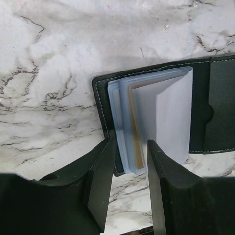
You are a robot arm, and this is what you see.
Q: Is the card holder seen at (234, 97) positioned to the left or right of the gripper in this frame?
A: right
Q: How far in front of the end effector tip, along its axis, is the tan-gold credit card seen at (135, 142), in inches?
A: 0.5 inches
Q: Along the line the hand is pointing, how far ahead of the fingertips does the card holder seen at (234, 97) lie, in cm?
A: 4.8 centimetres
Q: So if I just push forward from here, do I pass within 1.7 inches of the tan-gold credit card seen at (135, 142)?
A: yes
